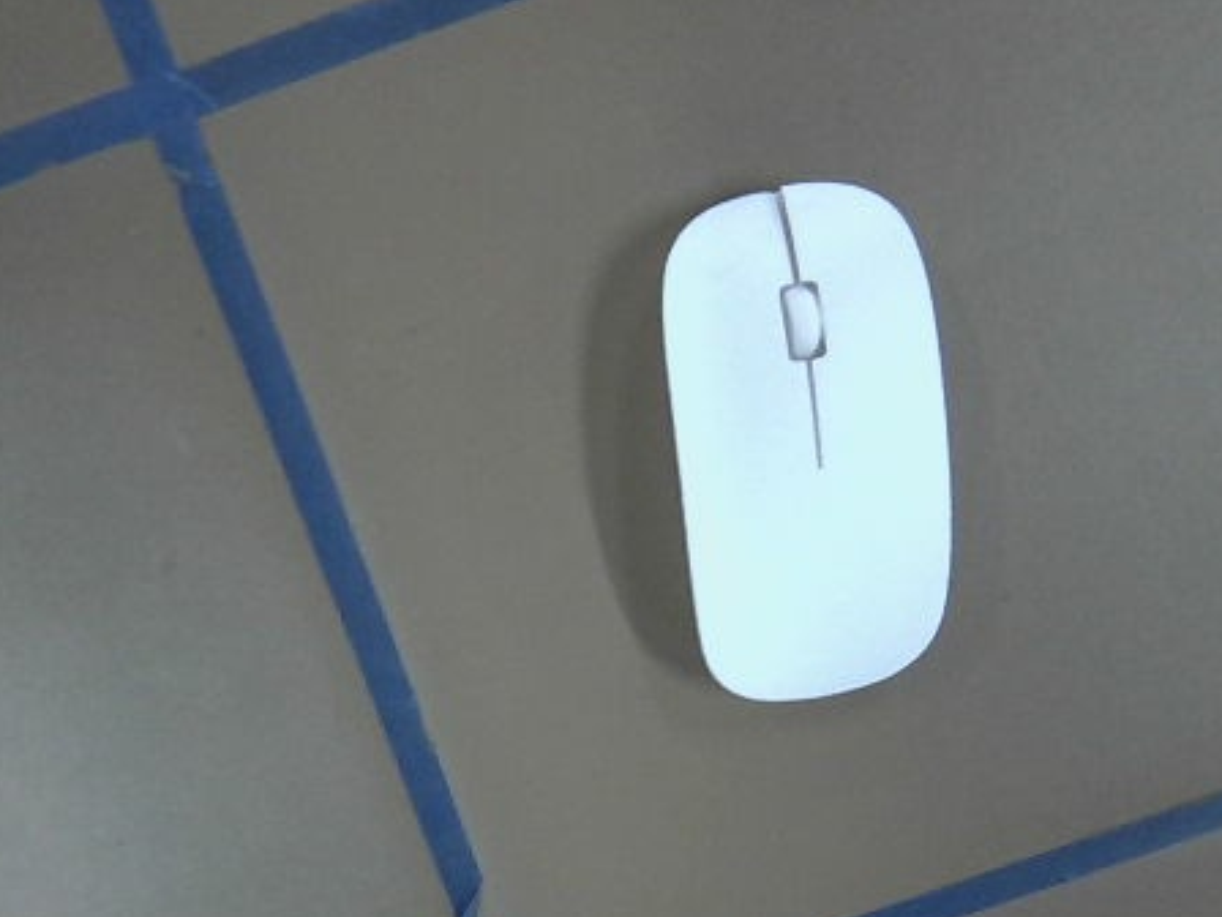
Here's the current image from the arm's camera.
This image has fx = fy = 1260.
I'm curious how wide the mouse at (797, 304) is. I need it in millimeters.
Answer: 57 mm
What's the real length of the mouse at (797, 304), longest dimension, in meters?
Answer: 0.112 m
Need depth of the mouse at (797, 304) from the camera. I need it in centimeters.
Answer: 26.1 cm
